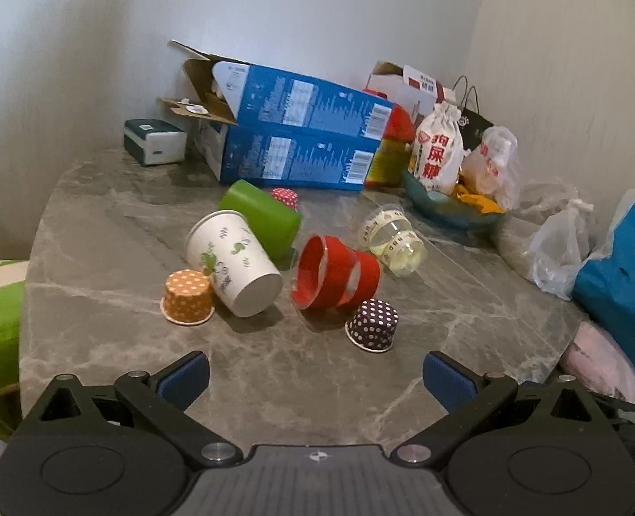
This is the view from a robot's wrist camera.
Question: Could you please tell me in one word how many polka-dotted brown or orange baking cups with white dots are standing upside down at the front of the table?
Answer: Two

Question: From the camera, how far is the surface at column 488, row 392?
Answer: Approximately 0.081 m.

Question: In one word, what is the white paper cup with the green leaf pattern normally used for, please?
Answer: Drinking

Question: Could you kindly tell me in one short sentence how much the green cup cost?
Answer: I'm sorry, but I can't tell its price from the photo.

